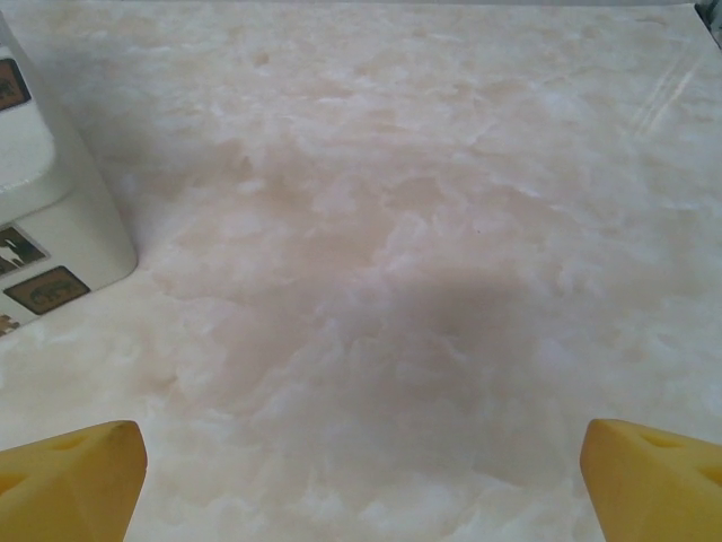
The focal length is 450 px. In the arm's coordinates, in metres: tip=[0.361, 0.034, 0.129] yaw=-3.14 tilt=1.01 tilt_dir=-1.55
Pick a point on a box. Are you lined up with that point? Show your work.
Box: pixel (44, 226)
Where the gripper would land if it went straight down: (368, 500)
Gap right in the image ≈ -0.143 m
Gap up in the image ≈ 0.103 m
Image right, in the arm's axes = (cos(yaw), sin(yaw)) = (cos(-3.14), sin(-3.14)) = (-1.000, -0.002)
Image up, in the arm's axes = (-sin(yaw), cos(yaw)) = (0.002, -1.000)
Move = gap right × image right + gap up × image up = -0.143 × (-1.000, -0.002) + 0.103 × (0.002, -1.000) = (0.143, -0.103) m
Goal = tip + move = (0.361, 0.034) + (0.143, -0.103) = (0.504, -0.069) m
Distance to move = √(0.143² + (-0.103)²) = 0.176 m
Lined up (within 0.02 m)? 0.176 ≥ 0.02, so no
